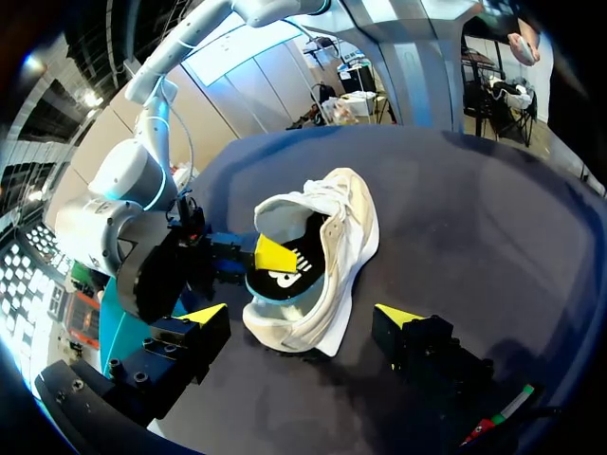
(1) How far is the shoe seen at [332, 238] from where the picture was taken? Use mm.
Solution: 187 mm
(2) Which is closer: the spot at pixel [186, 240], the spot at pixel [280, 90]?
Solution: the spot at pixel [186, 240]
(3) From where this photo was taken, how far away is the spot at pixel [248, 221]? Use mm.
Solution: 451 mm
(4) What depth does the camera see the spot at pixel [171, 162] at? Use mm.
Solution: 1672 mm
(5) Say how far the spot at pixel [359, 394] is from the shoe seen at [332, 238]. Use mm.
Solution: 189 mm
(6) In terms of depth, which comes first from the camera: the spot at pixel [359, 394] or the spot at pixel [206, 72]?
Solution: the spot at pixel [359, 394]
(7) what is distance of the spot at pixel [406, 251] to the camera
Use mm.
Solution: 248 mm
